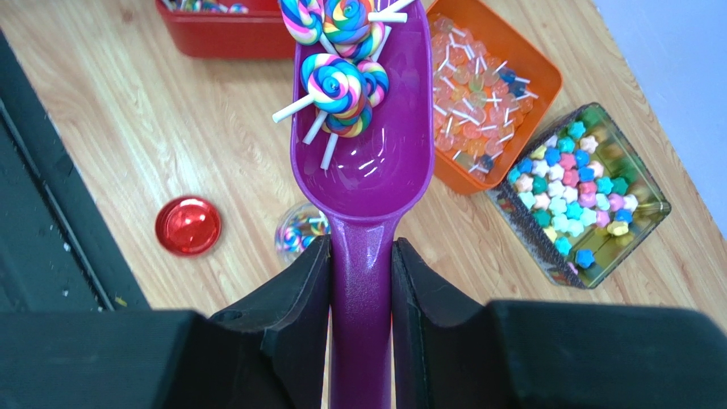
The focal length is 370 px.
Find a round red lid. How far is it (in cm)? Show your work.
Pixel: (188, 219)
Opposite edges: (155, 226), (221, 226)
Size in the image = 221 - 155 = 66 px
Physical size: about 6.6 cm
Depth = focal length * physical size / size in the image = 370 * 6.6 / 66 = 37.0 cm
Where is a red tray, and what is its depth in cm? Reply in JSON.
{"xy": [223, 36], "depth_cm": 35.0}
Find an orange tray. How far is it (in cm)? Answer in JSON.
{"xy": [531, 69], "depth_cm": 46.4}
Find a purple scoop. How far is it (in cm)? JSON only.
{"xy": [370, 188], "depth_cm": 13.7}
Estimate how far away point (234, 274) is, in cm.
39.4
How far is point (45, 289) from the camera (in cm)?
35.4
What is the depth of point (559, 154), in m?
0.468
